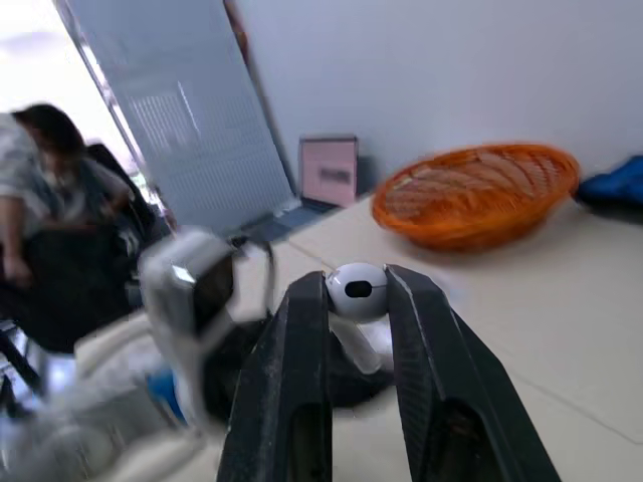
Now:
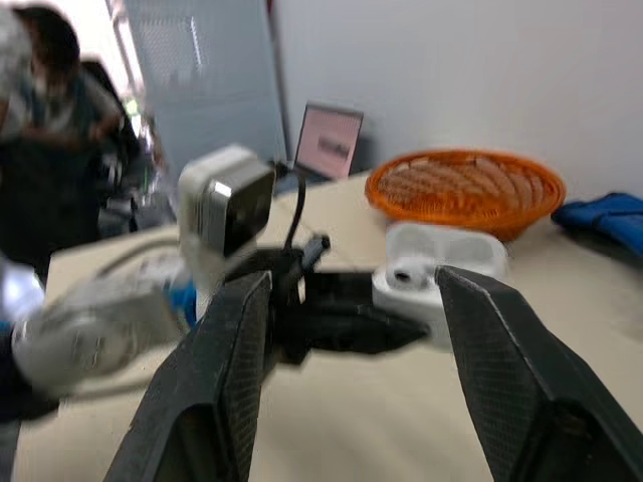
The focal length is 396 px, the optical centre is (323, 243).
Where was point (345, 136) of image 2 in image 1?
[343, 161]
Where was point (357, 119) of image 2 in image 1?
[351, 142]
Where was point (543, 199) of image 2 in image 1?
[557, 180]
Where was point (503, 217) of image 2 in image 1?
[520, 207]
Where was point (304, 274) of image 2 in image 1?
moved
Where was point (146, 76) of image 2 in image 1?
[143, 148]
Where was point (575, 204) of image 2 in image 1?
[596, 177]
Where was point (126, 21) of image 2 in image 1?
[116, 102]
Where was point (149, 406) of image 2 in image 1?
on the gripper
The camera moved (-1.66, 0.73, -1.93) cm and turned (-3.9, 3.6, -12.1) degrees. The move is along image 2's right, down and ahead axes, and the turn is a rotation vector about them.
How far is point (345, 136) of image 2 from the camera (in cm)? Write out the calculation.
In image 1: (343, 161)
Lens distortion: small
Corrected for the turn = (343, 161) rotated by (3.9, -3.6, 12.1) degrees = (338, 136)
Parallax in x = 338 - 345 = -7 px, too small to triangulate
Estimated depth ≈ 101.6 cm
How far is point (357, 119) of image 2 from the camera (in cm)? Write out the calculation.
In image 1: (351, 142)
Lens distortion: small
Corrected for the turn = (351, 142) rotated by (3.9, -3.6, 12.1) degrees = (350, 119)
Parallax in x = 350 - 357 = -7 px, too small to triangulate
Estimated depth ≈ 98.0 cm
